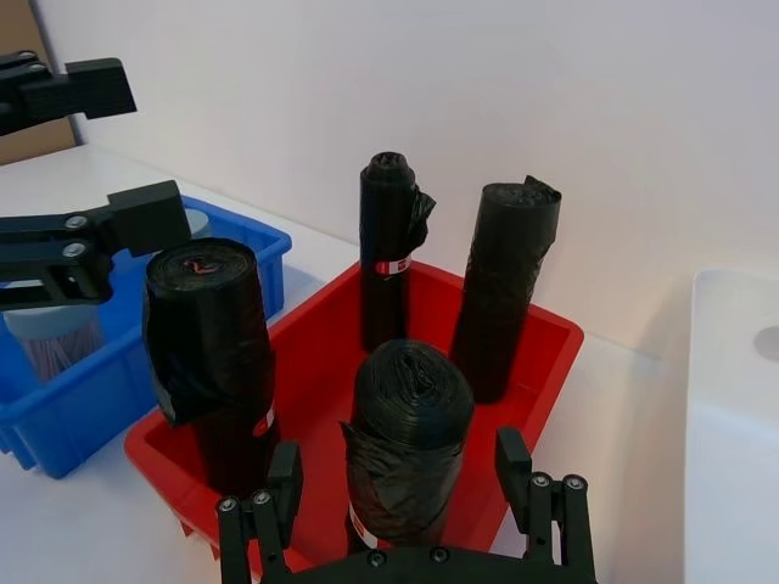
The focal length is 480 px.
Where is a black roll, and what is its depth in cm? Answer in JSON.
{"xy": [515, 231], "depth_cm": 27.9}
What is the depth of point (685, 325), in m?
0.288
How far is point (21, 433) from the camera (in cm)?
26.9
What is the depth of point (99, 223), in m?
0.129
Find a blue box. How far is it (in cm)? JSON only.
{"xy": [55, 422], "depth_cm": 27.8}
